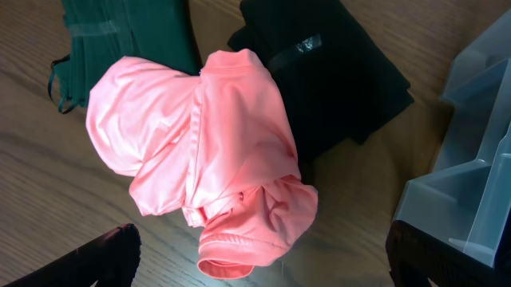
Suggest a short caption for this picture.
Crumpled pink cloth beside dark folded fabrics

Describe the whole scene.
A crumpled pink cloth lies on a brown wooden surface, with two dark folded cloths near the top. Part of a pale grey-blue bin shows at the right edge. Dark gripper tips poke in from the lower left and lower right.

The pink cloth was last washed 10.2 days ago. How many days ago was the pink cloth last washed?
It was last washed 10.2 days ago.

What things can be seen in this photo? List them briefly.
Pink cloth, two dark folded cloths, pale bin, wooden surface, dark gripper tips

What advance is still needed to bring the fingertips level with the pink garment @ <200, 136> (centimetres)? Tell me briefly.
Around 13.3 centimeters to go.

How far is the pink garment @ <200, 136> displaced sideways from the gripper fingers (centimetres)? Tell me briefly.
Roughly 4.9 centimeters left.

